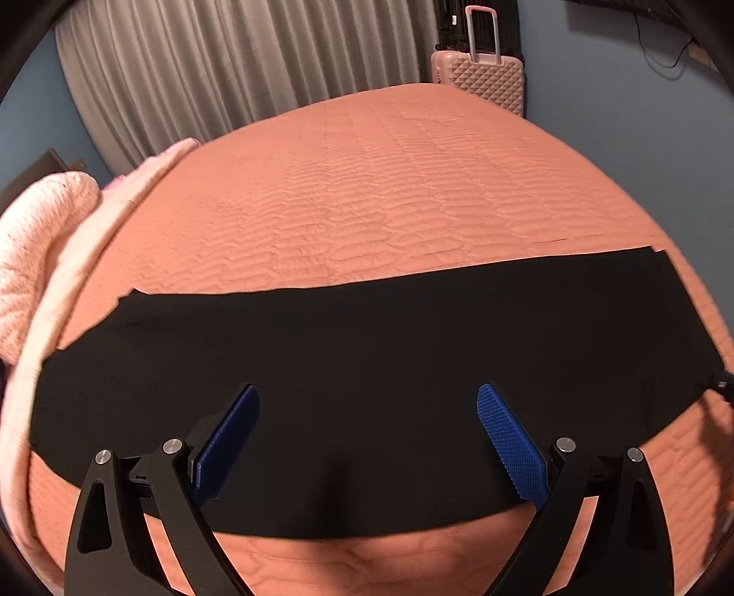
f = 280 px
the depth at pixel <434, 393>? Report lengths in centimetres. The depth is 17.4 centimetres.
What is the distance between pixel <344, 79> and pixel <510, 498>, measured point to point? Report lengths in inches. ~66.3 inches
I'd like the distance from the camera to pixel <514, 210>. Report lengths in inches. The camera is 11.1 inches from pixel <514, 210>.
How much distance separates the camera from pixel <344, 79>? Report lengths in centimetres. Estimated at 113.1 centimetres.
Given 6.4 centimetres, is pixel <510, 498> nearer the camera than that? no
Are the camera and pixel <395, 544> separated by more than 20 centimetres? no
